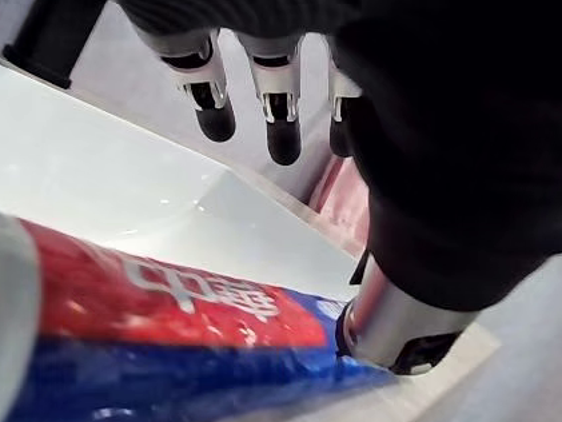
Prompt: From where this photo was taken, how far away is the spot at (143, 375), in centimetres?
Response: 8.5 cm

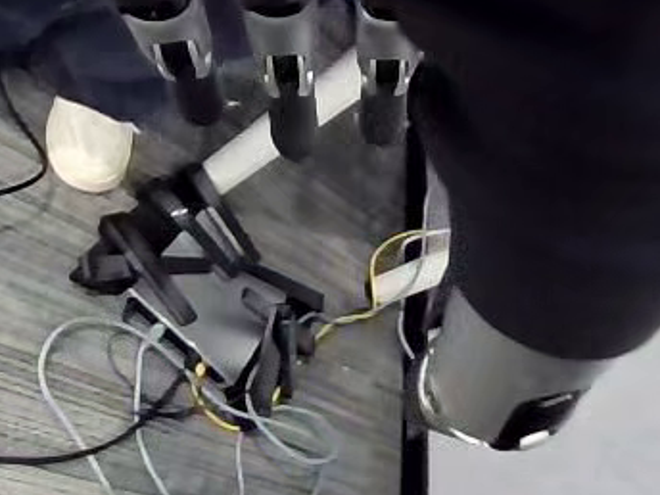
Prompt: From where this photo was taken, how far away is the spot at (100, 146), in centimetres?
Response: 73.6 cm

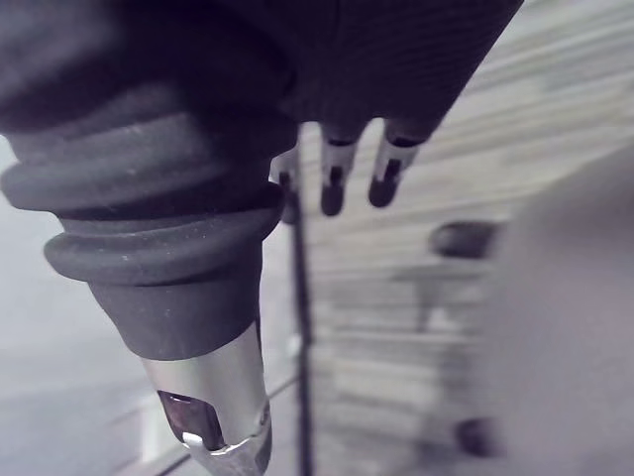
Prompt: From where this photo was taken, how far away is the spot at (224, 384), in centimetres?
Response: 7.7 cm

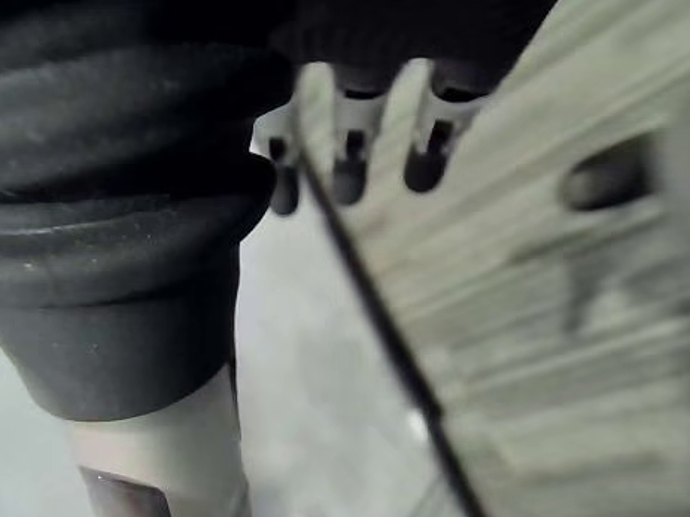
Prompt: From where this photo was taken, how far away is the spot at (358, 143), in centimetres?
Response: 16.2 cm

